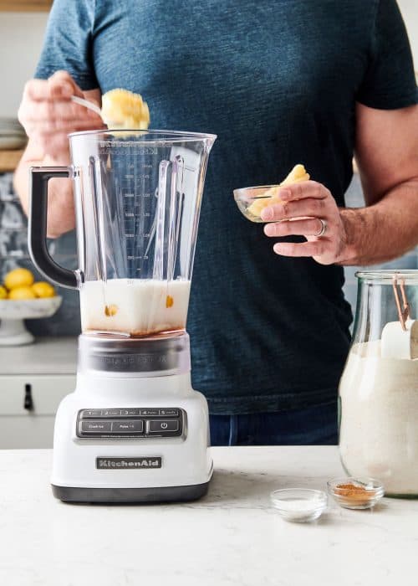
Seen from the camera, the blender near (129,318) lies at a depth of 52.4 inches.
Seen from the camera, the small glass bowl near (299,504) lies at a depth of 49.0 inches.
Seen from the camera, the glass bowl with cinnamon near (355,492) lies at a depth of 49.6 inches.
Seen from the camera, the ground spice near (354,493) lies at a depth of 49.6 inches.
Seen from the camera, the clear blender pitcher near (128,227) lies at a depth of 55.5 inches.
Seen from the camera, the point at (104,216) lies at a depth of 55.4 inches.
